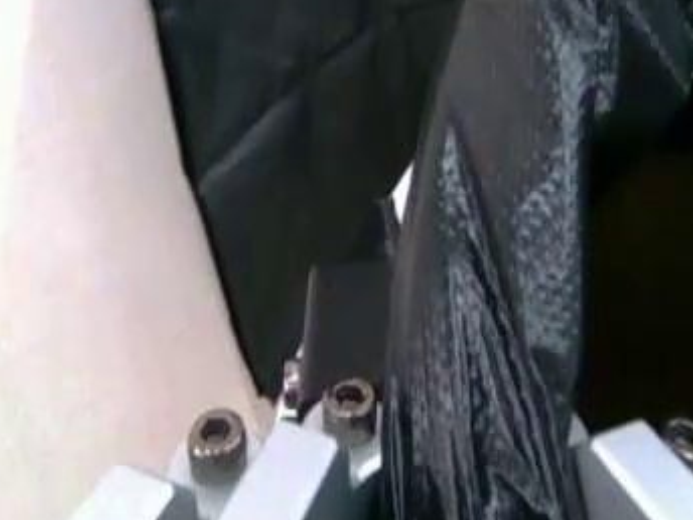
1. Does pixel column 361, row 57 lie beyond 65 centimeters of the camera? Reply YES or NO.
NO
2. Give me the depth of pixel column 188, row 277. Use centimeters. Number only.
39
3. Relative to pixel column 287, row 27, how far back does pixel column 152, row 367 sit? Use centimeters. Number only.
6
4. Give an estimate of the distance between pixel column 97, row 29 and pixel column 287, row 27. Use centimeters. Number only.
10
5. In the actual world, pixel column 327, row 3 is how far from pixel column 45, row 369? Use centimeters. Number only.
22
